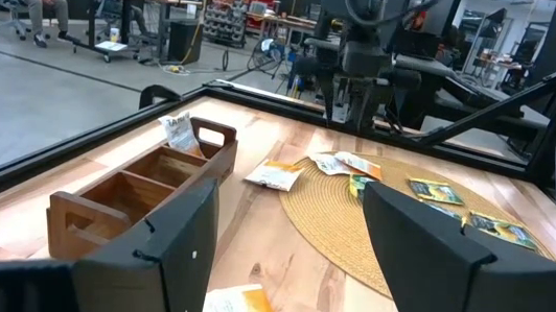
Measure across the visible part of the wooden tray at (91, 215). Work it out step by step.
Physical size ≈ 26.2 cm
Edges: (48, 234), (235, 135)
Apparent size = √((235 − 48)² + (234 − 135)²) = 212 px
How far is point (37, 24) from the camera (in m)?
3.843
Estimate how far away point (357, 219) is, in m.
0.468
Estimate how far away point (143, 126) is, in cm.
64.2
